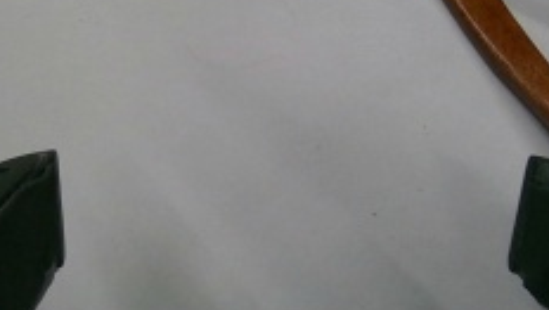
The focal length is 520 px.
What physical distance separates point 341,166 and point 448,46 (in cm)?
5.7

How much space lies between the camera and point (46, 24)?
183 millimetres

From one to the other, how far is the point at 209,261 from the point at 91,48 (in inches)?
3.61

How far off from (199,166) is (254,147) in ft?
0.054

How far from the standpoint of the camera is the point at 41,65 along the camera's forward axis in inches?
6.72

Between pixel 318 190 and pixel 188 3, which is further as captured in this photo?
pixel 188 3

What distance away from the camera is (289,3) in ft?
0.594

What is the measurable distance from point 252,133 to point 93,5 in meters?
0.088

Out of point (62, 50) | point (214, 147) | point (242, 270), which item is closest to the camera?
point (242, 270)

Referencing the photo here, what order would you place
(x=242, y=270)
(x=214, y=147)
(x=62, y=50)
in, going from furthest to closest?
1. (x=62, y=50)
2. (x=214, y=147)
3. (x=242, y=270)

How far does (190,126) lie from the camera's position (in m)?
0.152

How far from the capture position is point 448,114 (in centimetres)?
15.0

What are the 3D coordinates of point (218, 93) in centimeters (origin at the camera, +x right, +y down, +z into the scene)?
(-1.8, -1.9, 15.9)

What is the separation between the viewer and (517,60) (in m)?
0.154

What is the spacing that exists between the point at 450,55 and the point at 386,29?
22mm

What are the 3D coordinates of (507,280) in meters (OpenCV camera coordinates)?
(0.053, 0.028, 0.123)

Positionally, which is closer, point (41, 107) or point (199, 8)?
point (41, 107)

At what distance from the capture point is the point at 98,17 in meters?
0.184

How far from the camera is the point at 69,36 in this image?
0.585ft

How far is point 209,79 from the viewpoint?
0.534 feet

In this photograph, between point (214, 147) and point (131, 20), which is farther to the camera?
point (131, 20)

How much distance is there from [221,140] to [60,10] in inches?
3.60

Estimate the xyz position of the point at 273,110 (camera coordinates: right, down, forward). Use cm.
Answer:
(-0.1, -1.4, 15.4)
